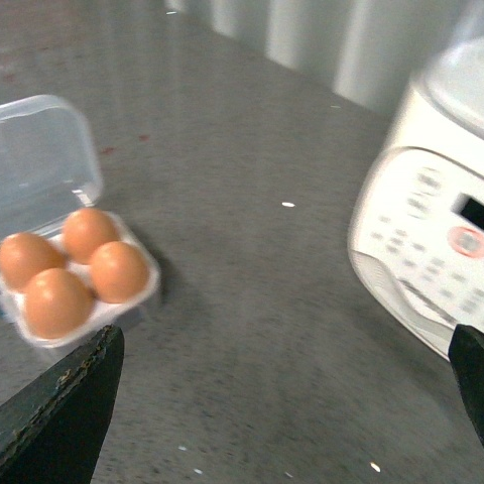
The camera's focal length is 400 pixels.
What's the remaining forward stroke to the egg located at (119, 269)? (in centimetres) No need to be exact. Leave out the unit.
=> 16
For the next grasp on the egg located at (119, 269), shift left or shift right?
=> left
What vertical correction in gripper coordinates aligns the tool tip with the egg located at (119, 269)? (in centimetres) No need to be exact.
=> 8 down
